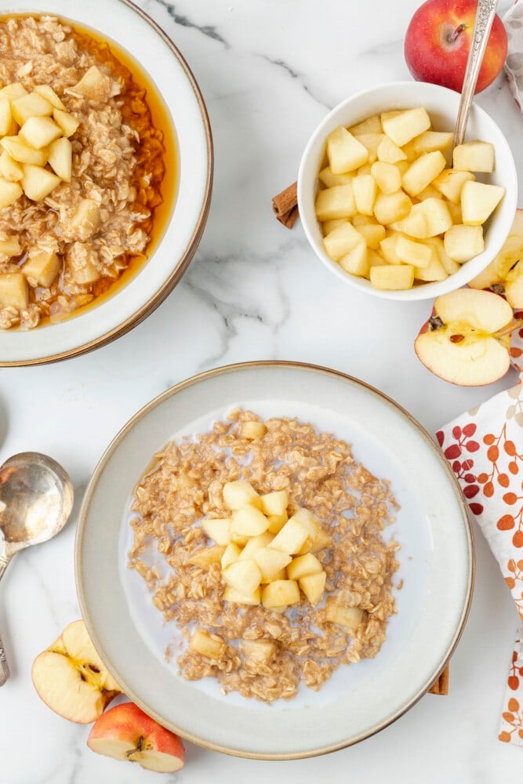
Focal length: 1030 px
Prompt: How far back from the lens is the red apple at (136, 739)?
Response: 61.8 cm

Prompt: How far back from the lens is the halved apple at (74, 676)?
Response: 63.3 cm

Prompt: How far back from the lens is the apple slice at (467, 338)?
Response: 62.0 cm

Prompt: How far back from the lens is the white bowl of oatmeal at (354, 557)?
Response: 59.8 cm

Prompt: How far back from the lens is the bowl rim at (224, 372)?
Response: 61.5 cm

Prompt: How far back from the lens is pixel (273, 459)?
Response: 61.1 cm

